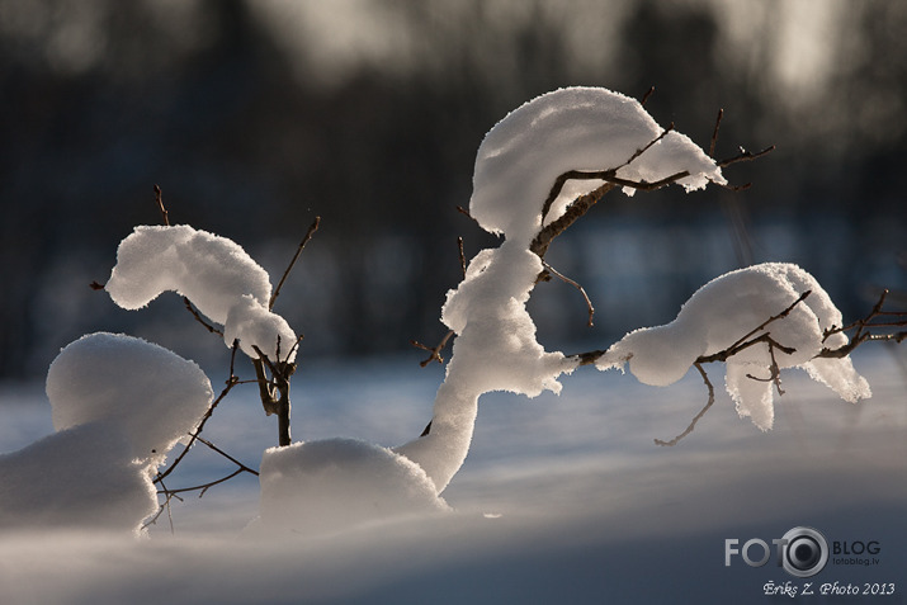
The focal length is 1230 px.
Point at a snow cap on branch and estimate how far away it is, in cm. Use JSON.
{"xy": [731, 324], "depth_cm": 112.4}
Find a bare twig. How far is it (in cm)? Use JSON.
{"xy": [204, 419], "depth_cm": 115.2}
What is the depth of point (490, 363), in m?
1.140
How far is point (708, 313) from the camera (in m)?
1.121
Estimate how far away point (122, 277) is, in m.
1.186
